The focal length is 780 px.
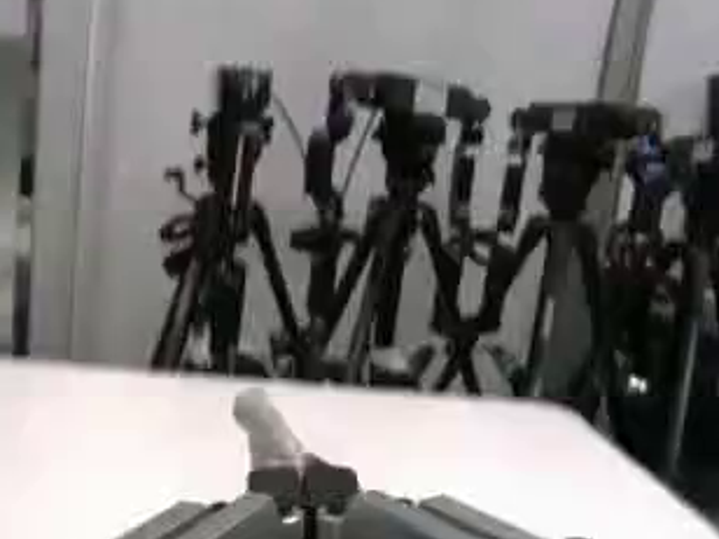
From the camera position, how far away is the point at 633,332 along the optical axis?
4.186 feet

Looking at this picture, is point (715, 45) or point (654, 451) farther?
point (715, 45)

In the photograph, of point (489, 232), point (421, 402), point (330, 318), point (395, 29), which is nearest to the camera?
point (421, 402)

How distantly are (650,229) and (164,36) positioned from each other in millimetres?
914

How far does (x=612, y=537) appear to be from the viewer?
430 mm

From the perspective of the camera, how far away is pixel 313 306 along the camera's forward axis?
113.0cm

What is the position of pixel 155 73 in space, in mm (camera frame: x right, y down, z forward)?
(-387, -367, 1447)

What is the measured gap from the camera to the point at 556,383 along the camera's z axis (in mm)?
1220

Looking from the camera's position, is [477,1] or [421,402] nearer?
[421,402]

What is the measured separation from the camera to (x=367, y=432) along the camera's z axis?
0.534 m

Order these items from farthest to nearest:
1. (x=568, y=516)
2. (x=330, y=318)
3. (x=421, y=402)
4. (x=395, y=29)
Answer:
(x=395, y=29), (x=330, y=318), (x=421, y=402), (x=568, y=516)

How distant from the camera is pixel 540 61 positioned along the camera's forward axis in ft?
5.512

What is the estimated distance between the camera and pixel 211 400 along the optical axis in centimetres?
55.3

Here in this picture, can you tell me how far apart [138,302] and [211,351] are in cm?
53.9

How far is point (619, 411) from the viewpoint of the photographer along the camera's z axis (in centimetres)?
115.1

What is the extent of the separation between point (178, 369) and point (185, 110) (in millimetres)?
621

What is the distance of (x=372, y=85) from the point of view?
1.116 metres

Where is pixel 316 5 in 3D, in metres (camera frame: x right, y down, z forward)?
(-0.089, -0.509, 1.534)

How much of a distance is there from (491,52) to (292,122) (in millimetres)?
442

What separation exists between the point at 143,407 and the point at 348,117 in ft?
2.154

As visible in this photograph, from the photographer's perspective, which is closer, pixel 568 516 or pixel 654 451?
pixel 568 516

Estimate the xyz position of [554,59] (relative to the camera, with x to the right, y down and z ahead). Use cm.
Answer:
(39.9, -43.4, 168.6)

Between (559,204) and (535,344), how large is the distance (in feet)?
0.720
